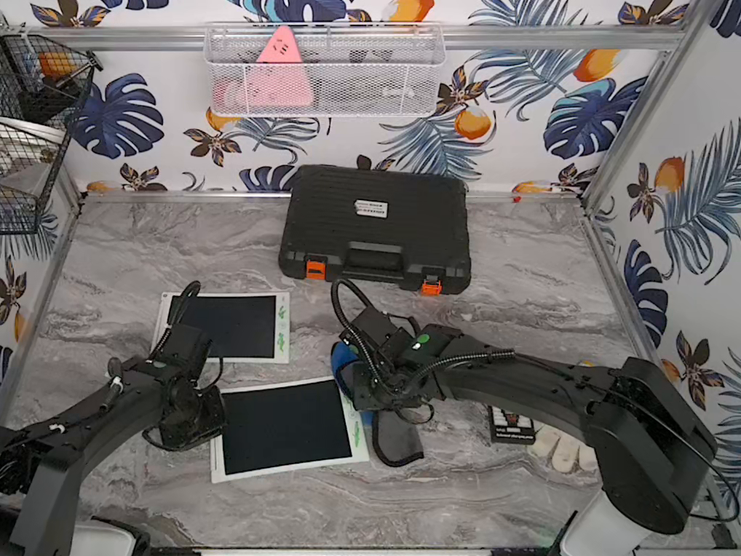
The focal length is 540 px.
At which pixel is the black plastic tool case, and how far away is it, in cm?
(359, 224), 110.9 cm
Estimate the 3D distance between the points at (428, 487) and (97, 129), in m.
0.938
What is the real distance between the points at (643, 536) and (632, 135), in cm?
83.4
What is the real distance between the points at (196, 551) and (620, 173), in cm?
109.7
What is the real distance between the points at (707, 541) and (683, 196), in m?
0.563
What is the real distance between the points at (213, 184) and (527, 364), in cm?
89.0
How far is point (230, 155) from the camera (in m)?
1.199
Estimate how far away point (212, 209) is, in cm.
122.8
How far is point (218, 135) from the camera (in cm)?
115.9
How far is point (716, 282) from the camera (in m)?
0.895
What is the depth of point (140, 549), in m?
0.676
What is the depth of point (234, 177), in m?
1.258
